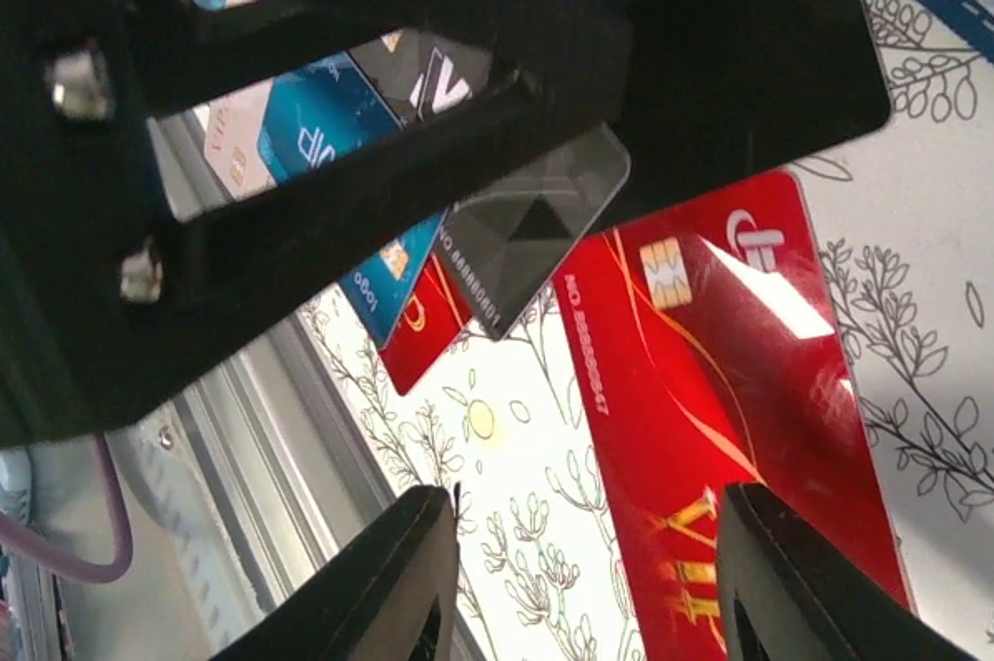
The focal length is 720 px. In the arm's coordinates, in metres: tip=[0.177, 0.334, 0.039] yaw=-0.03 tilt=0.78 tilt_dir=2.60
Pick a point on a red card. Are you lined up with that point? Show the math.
Red card: pixel (693, 294)
Where the gripper would land, going straight down: (724, 457)
Offset right in the image ≈ -0.005 m
Offset up in the image ≈ 0.027 m
Image right, in the arm's axes = (cos(yaw), sin(yaw)) = (cos(-0.03), sin(-0.03)) = (1.000, -0.030)
Image up, in the arm's axes = (-sin(yaw), cos(yaw)) = (0.030, 1.000)
Move = offset right * image right + offset up * image up = -0.005 * (1.000, -0.030) + 0.027 * (0.030, 1.000) = (-0.004, 0.027) m
Target = tip + move = (0.177, 0.334) + (-0.004, 0.027) = (0.173, 0.361) m
Distance to move = sqrt((-0.004)^2 + 0.027^2) = 0.027 m
Lined up (within 0.02 m)? 0.027 >= 0.02, so no
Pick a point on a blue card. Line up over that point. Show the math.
Blue card: pixel (326, 112)
Where the gripper would land, going straight down: (724, 457)
Offset right in the image ≈ -0.118 m
Offset up in the image ≈ 0.068 m
Image right, in the arm's axes = (cos(yaw), sin(yaw)) = (cos(-0.03), sin(-0.03)) = (1.000, -0.030)
Image up, in the arm's axes = (-sin(yaw), cos(yaw)) = (0.030, 1.000)
Move = offset right * image right + offset up * image up = -0.118 * (1.000, -0.030) + 0.068 * (0.030, 1.000) = (-0.116, 0.072) m
Target = tip + move = (0.177, 0.334) + (-0.116, 0.072) = (0.061, 0.406) m
Distance to move = sqrt((-0.116)^2 + 0.072^2) = 0.137 m
Lined up before the move (within 0.02 m)? 0.137 >= 0.02, so no
